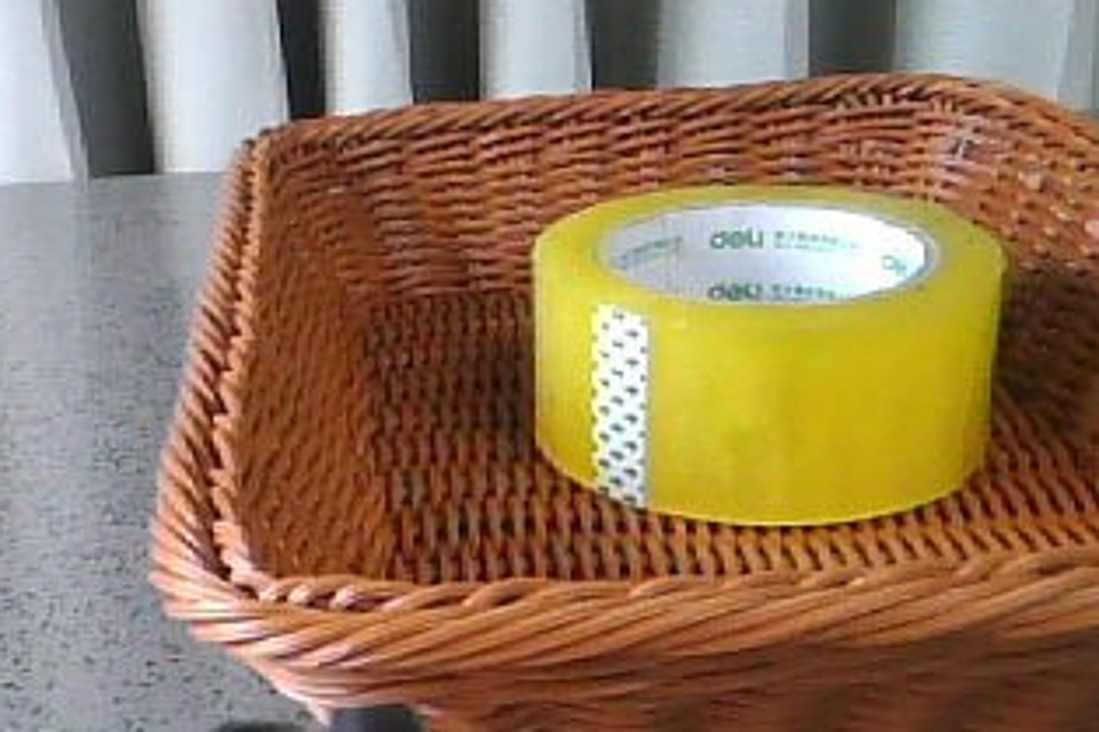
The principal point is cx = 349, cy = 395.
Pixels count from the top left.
In the camera's frame, with x right, y down, z forward, what is the (x, y, z) position of the tape in centimetres?
(9.0, -1.0, 38.3)
